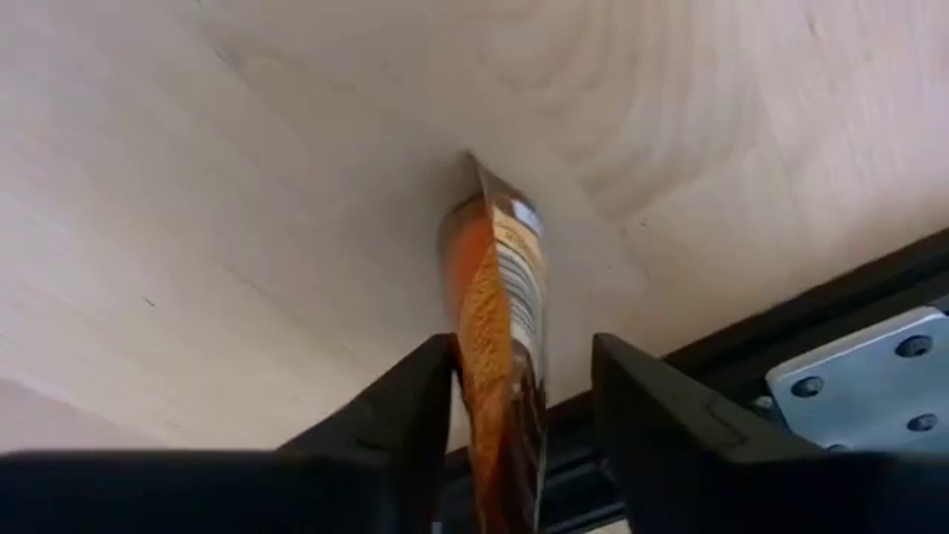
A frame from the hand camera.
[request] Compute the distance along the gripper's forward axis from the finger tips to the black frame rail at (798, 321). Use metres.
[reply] Roughly 0.042 m ahead of the tips.
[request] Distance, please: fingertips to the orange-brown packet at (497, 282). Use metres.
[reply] The gap is 0.022 m.
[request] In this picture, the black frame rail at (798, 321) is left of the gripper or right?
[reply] Right, no doubt.
